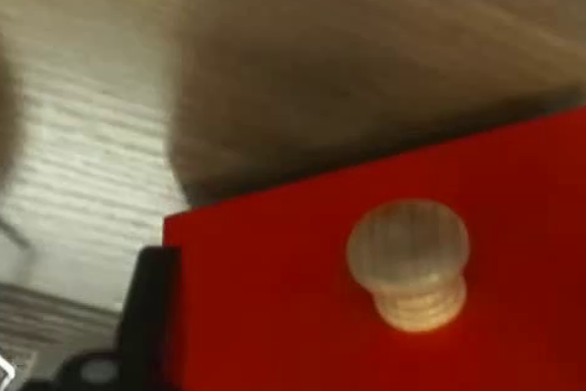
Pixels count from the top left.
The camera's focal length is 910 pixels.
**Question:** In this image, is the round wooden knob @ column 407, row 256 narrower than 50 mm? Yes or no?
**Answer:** Yes

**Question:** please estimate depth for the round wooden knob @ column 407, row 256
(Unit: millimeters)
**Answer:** Somewhere near 177 mm.

